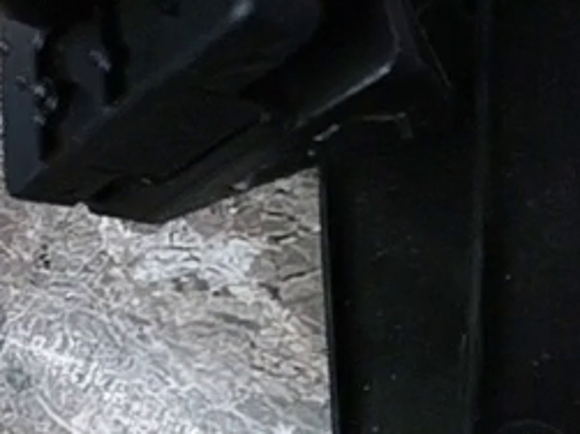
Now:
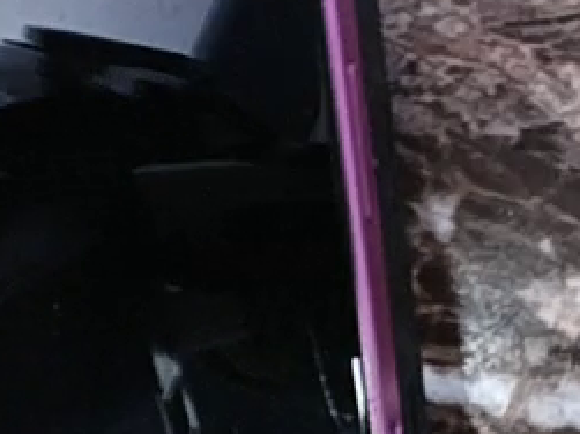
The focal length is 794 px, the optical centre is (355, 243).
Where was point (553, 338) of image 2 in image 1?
out of view
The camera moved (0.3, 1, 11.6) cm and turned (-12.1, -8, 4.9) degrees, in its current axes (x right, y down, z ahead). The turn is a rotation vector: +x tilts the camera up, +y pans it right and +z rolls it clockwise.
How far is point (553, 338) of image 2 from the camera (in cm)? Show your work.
Match in image 1: out of view, so can't triangulate
Estimated depth ≈ 9.8 cm
